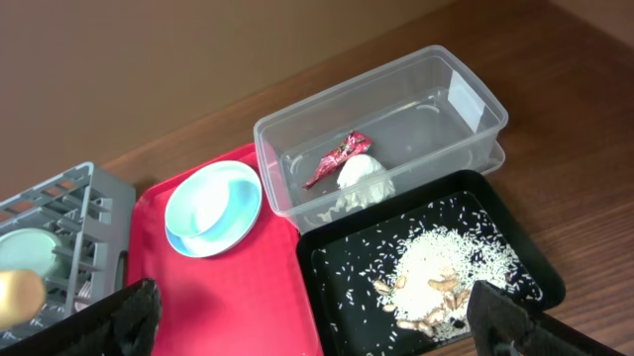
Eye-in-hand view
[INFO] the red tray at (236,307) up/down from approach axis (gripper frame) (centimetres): 29 down
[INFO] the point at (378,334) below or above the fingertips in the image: below
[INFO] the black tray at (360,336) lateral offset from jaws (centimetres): 5 to the right
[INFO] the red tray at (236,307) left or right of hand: left
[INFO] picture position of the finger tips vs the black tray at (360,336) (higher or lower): higher
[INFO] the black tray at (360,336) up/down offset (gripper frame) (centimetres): 27 down
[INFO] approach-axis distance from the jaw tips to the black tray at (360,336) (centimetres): 20
